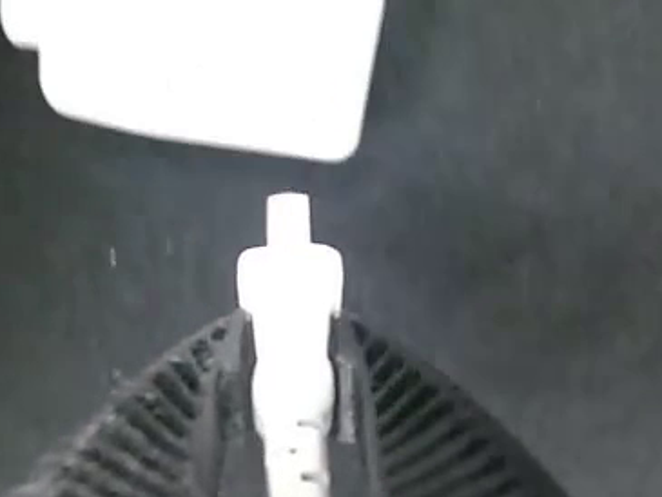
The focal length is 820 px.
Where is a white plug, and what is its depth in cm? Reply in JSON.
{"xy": [185, 31], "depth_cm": 11.9}
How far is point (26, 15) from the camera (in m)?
0.12
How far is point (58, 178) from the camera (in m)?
0.15
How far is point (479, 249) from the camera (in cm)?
15.3
